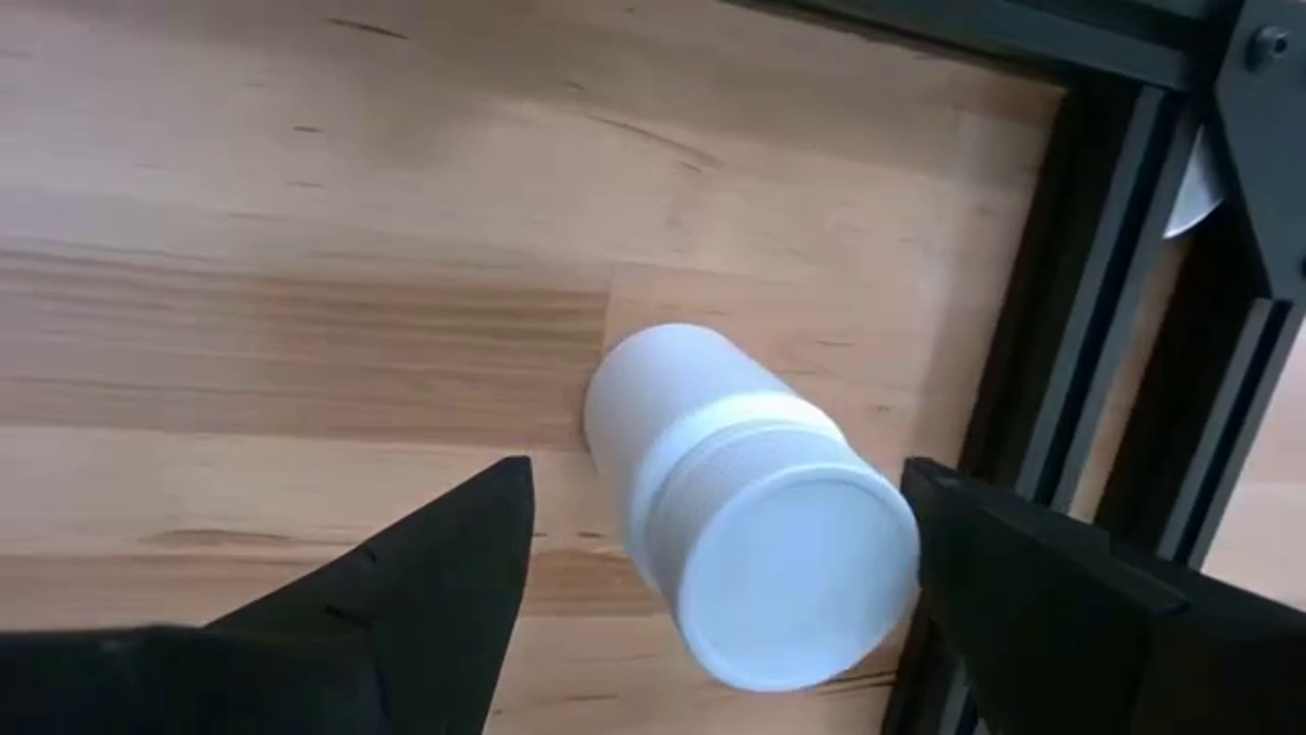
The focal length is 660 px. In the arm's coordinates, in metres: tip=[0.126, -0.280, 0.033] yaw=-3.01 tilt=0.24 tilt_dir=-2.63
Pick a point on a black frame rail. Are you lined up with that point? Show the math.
Black frame rail: at (1172, 68)
Spot straight below the gripper: (729, 482)
Gap right in the picture ≈ 0.117 m
Gap up in the picture ≈ 0.074 m
Picture right, in the arm's axes = (cos(yaw), sin(yaw)) = (cos(-3.01), sin(-3.01)) = (-0.991, -0.131)
Picture up, in the arm's axes = (-sin(yaw), cos(yaw)) = (0.131, -0.991)
Move = gap right * picture right + gap up * picture up = 0.117 * (-0.991, -0.131) + 0.074 * (0.131, -0.991) = (-0.106, -0.089) m
Goal = tip + move = (0.126, -0.280) + (-0.106, -0.089) = (0.020, -0.369) m
Distance to move = sqrt((-0.106)^2 + (-0.089)^2) = 0.138 m
Lined up (within 0.02 m)? 0.138 >= 0.02, so no
